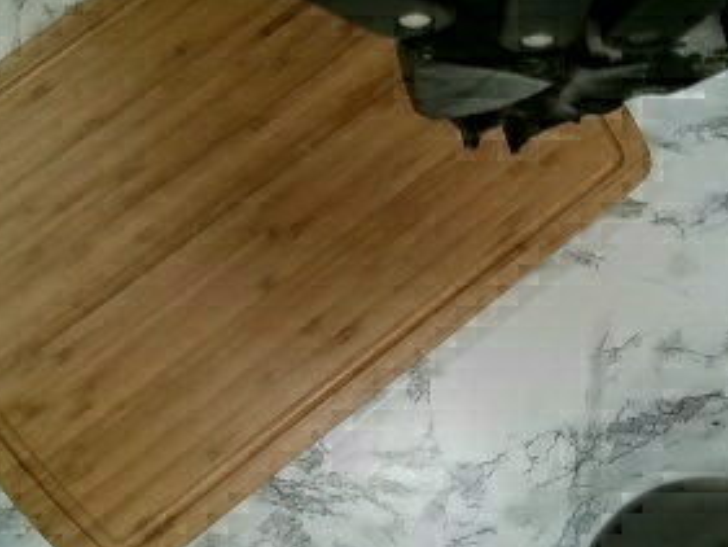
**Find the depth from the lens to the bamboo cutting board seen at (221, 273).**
Estimated at 45.8 cm.

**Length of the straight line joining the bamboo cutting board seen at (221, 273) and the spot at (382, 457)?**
Looks like 14.0 cm.

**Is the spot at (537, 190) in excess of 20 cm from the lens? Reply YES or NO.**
YES

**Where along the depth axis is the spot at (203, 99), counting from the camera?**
47.7 cm.

